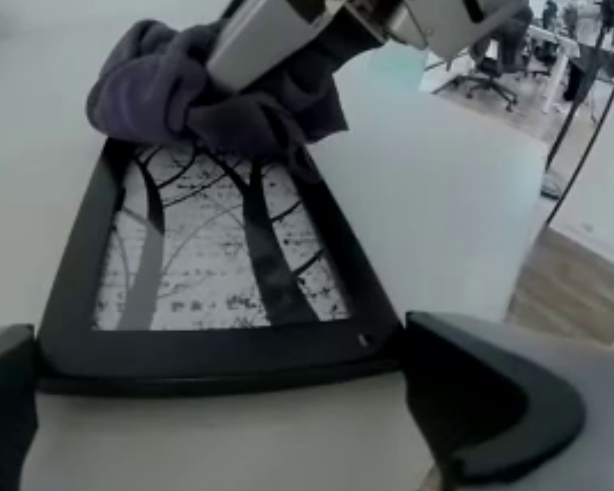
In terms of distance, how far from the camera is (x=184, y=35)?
5.69 inches

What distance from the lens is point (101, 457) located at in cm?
8.0

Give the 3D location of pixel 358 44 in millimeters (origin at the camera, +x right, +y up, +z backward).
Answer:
(37, 121, -194)

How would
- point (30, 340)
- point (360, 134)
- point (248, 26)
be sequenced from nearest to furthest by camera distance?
point (30, 340) → point (248, 26) → point (360, 134)

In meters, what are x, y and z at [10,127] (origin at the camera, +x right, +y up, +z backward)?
(-0.202, 0.074, -0.171)

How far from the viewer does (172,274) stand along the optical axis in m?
0.121

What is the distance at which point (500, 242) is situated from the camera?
0.623 ft

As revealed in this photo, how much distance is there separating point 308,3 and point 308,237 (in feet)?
0.341

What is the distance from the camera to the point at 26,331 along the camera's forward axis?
0.075 meters

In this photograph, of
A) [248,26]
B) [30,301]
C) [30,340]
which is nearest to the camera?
[30,340]

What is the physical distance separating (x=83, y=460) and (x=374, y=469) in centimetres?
8.1

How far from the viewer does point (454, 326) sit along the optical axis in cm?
9.3

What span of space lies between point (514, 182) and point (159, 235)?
24.1cm

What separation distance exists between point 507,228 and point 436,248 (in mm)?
60

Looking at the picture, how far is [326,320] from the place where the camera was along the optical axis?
12.2cm

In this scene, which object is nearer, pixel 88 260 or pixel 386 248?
pixel 88 260

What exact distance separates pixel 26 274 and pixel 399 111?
306mm

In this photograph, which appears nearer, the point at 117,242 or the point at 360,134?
the point at 117,242

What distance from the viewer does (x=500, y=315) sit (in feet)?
0.502

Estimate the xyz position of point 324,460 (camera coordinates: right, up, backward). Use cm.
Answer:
(0.7, -6.2, -9.9)

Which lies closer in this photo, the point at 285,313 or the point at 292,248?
the point at 285,313

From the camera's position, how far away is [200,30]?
148 millimetres

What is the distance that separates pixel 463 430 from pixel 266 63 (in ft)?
0.512
